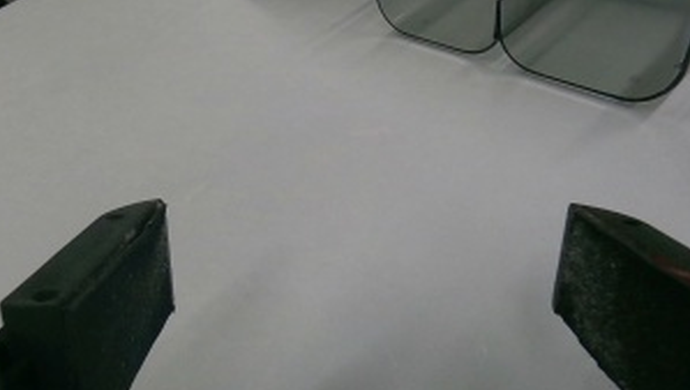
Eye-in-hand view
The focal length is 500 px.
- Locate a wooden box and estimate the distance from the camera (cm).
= No wooden box in this image
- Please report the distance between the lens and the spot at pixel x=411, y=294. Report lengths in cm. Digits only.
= 18.0
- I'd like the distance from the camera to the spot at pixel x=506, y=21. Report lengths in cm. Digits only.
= 24.6
